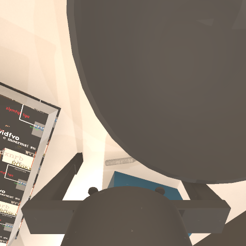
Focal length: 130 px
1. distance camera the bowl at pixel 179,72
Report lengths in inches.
4.3 inches
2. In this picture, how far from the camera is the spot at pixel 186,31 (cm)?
10.0 centimetres
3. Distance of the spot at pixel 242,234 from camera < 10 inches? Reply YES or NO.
NO
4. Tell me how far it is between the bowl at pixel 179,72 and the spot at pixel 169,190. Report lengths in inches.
4.8 inches
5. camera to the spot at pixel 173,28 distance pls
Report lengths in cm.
10.0 centimetres
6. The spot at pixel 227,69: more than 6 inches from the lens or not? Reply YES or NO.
NO
